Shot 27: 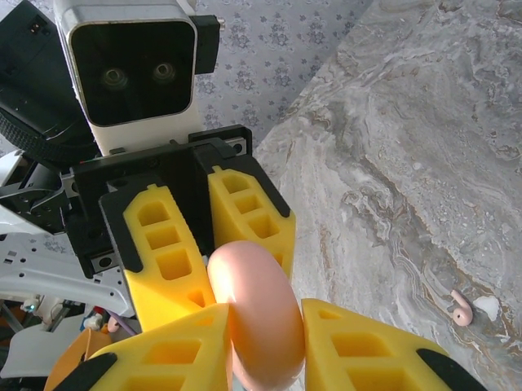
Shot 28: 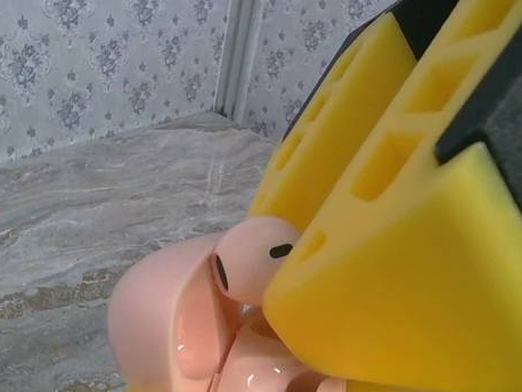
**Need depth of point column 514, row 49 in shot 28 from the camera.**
about 0.046 meters

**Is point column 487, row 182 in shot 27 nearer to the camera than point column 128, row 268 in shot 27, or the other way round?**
point column 128, row 268 in shot 27

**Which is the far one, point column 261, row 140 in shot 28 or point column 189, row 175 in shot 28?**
point column 261, row 140 in shot 28

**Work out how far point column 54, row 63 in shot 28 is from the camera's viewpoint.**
about 0.548 meters

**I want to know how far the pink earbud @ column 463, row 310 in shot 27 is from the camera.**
about 0.289 meters

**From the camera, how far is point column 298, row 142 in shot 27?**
about 0.615 meters

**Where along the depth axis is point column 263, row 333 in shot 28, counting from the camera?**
about 0.077 meters

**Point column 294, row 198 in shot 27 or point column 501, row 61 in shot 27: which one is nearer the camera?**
point column 501, row 61 in shot 27

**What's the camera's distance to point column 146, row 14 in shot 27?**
about 0.111 meters

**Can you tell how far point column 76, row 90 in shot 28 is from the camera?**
about 0.589 meters

